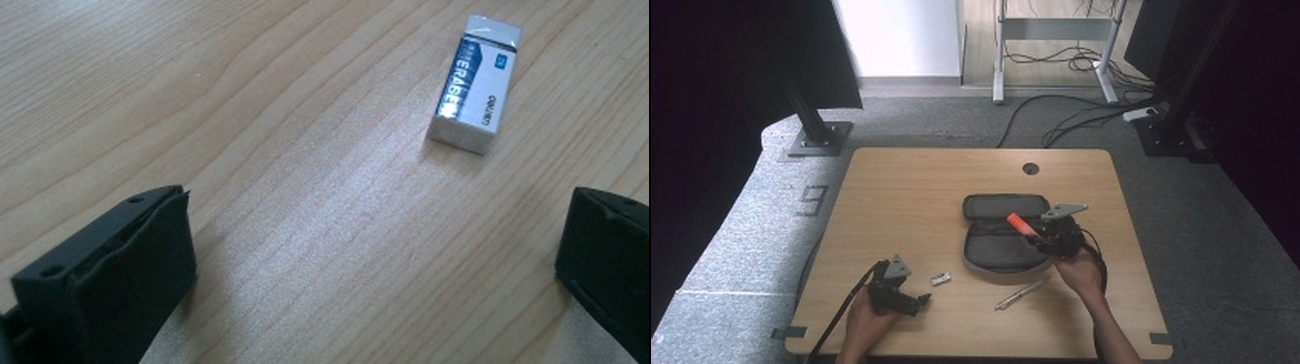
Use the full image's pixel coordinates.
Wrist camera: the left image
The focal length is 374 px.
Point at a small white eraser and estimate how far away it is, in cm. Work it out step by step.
Location: (473, 81)
Opposite edges: (448, 74), (505, 93)
Size in the image = sqrt((505 - 448)^2 + (93 - 74)^2) = 60 px
Actual size: about 1.7 cm
Distance from the camera = focal length * actual size / size in the image = 374 * 1.7 / 60 = 10.6 cm
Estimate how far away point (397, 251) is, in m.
0.098
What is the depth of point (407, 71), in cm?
12.1
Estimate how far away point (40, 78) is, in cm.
11.8
